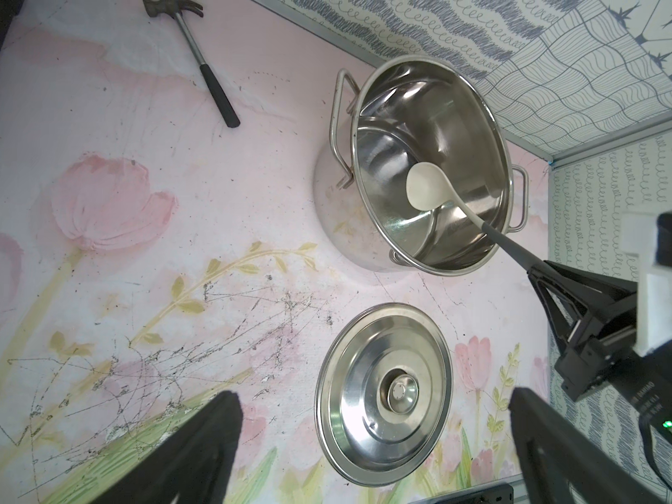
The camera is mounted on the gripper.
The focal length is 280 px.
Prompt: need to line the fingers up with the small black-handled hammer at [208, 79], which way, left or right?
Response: left

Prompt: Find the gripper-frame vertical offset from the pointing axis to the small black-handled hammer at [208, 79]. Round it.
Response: 0.10m up

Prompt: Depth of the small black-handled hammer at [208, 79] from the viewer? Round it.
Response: about 0.38m

